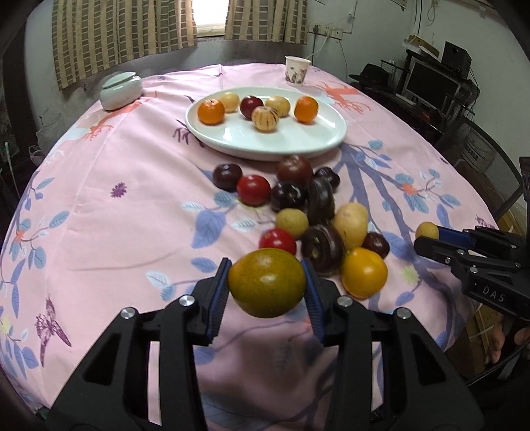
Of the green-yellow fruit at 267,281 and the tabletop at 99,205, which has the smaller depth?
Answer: The green-yellow fruit
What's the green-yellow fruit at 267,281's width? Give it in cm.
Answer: Around 3.8 cm
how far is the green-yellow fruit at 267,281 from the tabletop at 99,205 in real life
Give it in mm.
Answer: Around 233 mm
